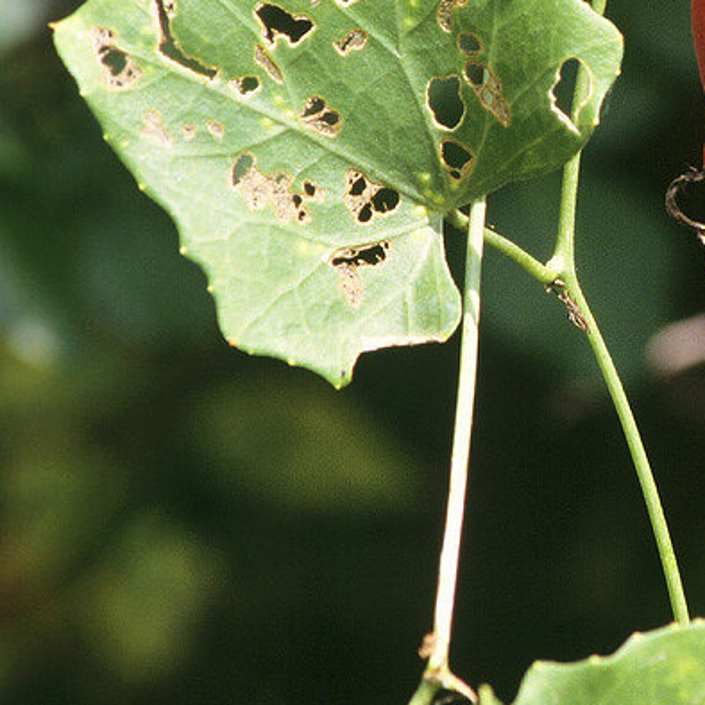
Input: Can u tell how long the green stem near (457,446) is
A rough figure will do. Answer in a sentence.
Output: In the real world, the longest dimension of the green stem near (457,446) is about 41 mm.
